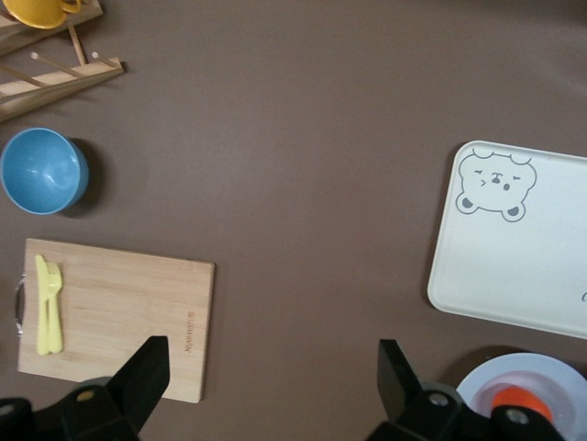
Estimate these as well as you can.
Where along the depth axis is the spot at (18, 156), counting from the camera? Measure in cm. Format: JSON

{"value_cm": 56.3}

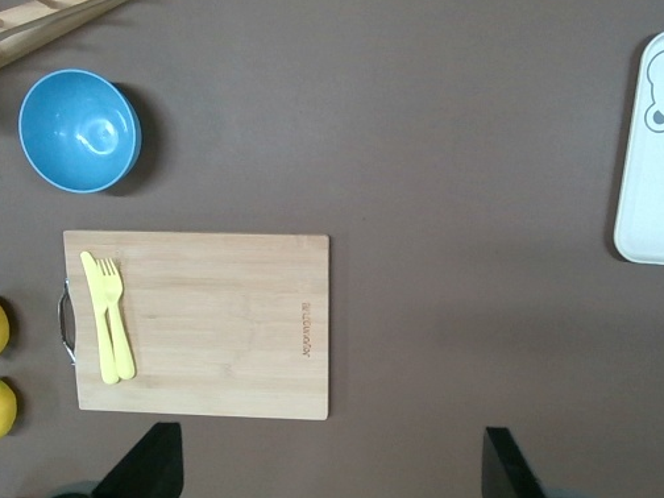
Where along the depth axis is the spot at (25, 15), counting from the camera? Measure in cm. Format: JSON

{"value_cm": 57.7}

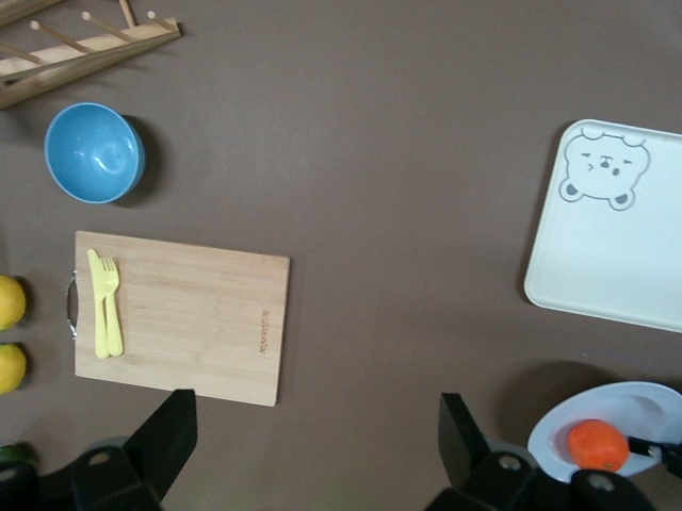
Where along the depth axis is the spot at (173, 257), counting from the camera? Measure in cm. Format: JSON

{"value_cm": 61.6}

